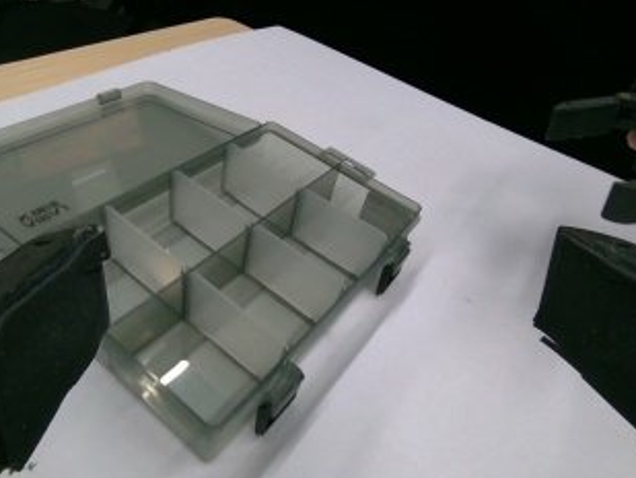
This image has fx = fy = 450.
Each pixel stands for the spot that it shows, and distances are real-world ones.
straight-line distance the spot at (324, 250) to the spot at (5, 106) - 10.9 inches
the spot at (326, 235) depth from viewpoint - 11.4 inches
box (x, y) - (270, 272)
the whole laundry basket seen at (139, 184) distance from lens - can't see any whole laundry basket
